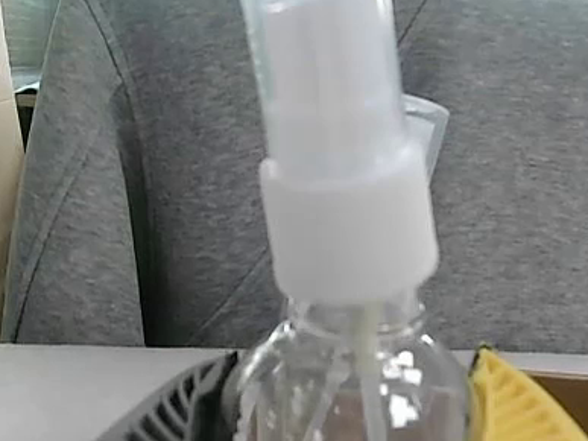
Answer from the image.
estimated 3D distance, pixel <382, 385> to pixel <423, 73> (m)	0.262
straight-line distance pixel <292, 277> to pixel <154, 31> (m)	0.284
pixel <476, 120> camera distance (m)	0.338
camera depth of pixel <423, 73> (m)	0.336
pixel <154, 31> range from camera (m)	0.353
estimated 3D distance, pixel <476, 120> to pixel <166, 0> (m)	0.166
nearer to lens (pixel <166, 0> / pixel <382, 385>)	pixel <382, 385>
